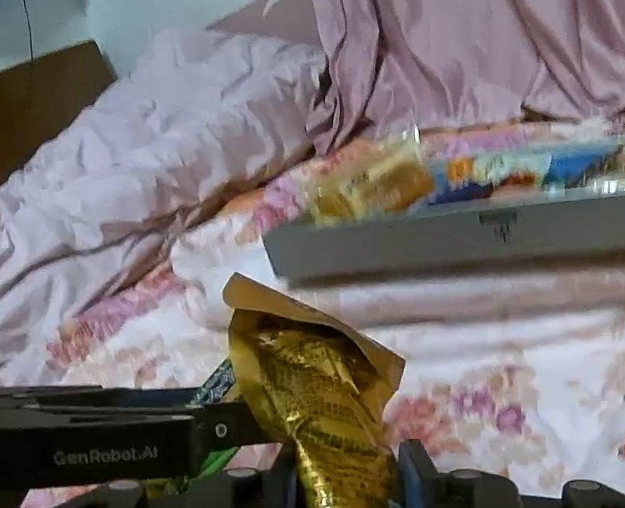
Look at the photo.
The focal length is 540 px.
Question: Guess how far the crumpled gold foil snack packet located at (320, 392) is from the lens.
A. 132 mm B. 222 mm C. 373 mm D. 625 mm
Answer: A

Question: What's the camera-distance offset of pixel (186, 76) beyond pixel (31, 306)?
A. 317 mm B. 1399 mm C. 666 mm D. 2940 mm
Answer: C

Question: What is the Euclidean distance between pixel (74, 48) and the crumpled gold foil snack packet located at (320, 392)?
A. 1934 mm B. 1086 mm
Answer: A

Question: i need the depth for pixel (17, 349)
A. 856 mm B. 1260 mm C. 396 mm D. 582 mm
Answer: D

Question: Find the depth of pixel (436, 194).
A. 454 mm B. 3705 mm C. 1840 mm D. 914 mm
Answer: A

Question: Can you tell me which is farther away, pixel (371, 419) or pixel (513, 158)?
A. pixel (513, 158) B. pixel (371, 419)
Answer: A

